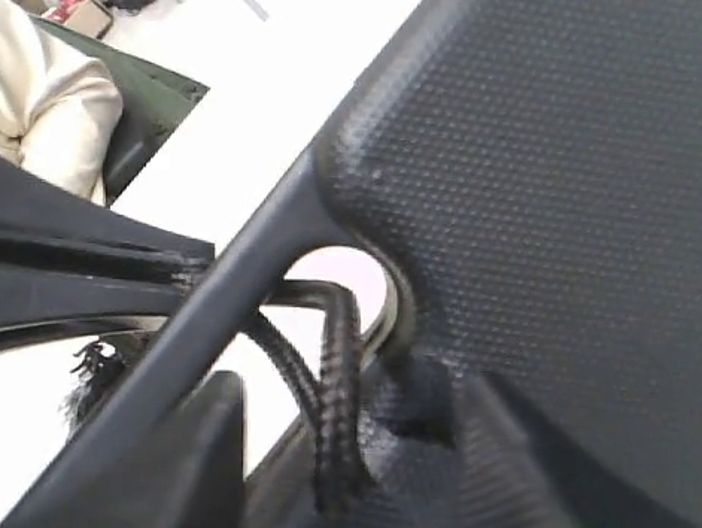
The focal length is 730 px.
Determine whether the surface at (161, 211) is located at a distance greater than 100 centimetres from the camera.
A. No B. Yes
A.

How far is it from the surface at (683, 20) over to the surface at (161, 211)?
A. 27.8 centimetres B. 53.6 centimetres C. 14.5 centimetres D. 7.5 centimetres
B.

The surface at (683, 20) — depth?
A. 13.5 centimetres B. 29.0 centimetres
A.

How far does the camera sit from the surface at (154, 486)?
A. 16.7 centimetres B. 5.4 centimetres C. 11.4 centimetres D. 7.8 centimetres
D.

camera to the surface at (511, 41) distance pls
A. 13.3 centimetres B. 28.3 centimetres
A.

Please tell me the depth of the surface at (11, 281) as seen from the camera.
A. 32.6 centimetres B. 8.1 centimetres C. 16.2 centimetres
C.

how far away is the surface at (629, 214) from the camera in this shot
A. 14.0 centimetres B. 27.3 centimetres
A.

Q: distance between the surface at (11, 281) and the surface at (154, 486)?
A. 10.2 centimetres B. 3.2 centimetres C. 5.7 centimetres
A.

